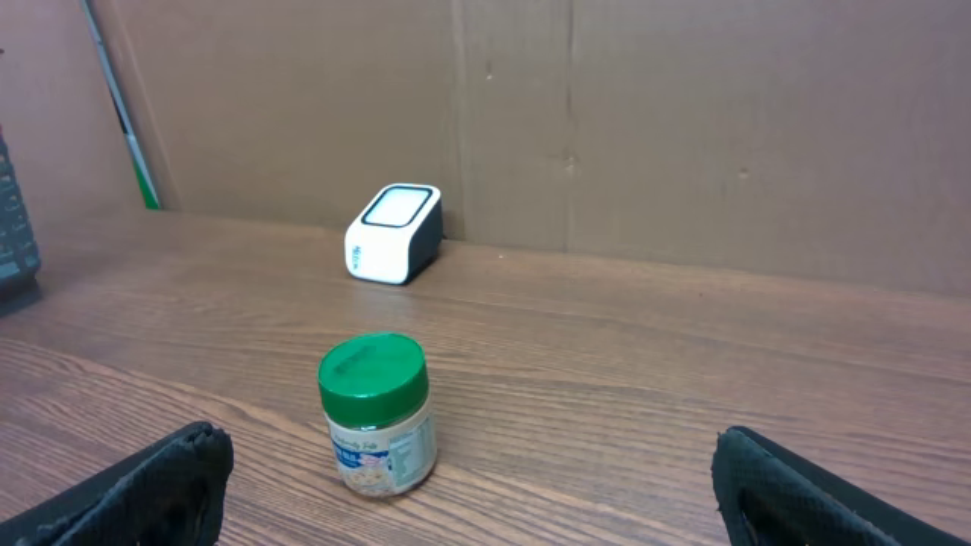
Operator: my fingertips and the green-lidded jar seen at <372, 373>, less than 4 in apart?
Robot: no
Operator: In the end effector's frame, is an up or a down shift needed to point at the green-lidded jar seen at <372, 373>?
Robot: down
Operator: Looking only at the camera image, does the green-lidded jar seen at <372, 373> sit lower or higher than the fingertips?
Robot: higher
